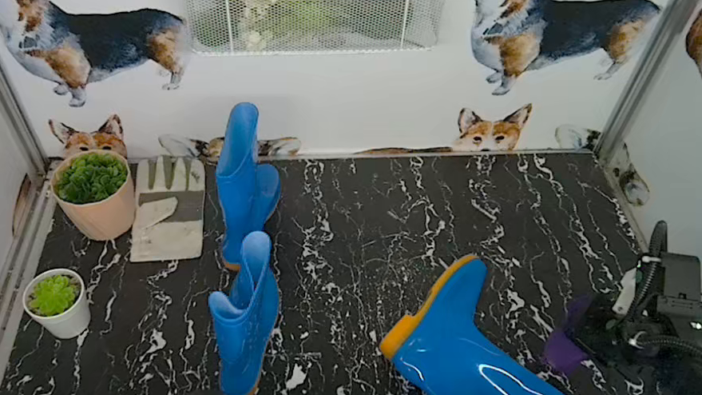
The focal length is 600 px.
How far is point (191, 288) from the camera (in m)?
1.043
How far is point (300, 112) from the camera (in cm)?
120.5
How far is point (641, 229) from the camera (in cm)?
117.8
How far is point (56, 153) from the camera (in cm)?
124.3
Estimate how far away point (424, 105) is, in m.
1.195
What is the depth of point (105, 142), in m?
1.244
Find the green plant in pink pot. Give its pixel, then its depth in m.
(82, 179), 1.040 m
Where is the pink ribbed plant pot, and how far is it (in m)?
(94, 190), 1.043 m
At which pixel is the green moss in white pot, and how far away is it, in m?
(54, 294), 0.910 m
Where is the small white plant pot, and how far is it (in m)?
(56, 297), 0.913 m
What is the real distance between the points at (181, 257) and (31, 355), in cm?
29.1
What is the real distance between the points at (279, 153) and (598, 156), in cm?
67.4
